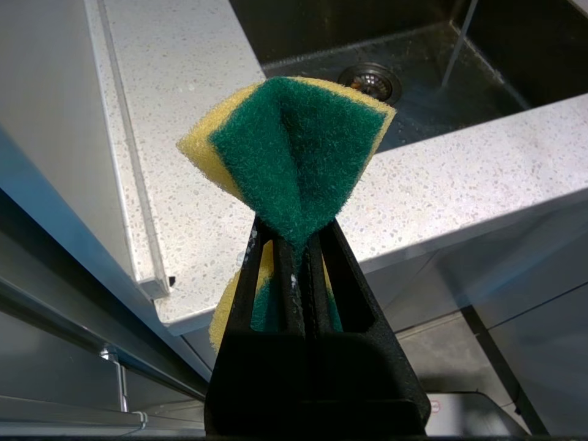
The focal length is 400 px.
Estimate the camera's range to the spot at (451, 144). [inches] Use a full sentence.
The spot at (451, 144) has a depth from the camera of 16.1 inches.
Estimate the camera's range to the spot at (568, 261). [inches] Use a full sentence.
The spot at (568, 261) has a depth from the camera of 30.7 inches.
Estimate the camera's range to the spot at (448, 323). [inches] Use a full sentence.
The spot at (448, 323) has a depth from the camera of 47.5 inches.
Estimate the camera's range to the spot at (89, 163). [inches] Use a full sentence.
The spot at (89, 163) has a depth from the camera of 9.7 inches.
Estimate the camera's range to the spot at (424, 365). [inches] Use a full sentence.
The spot at (424, 365) has a depth from the camera of 45.8 inches.
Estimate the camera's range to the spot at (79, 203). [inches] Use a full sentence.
The spot at (79, 203) has a depth from the camera of 7.8 inches.
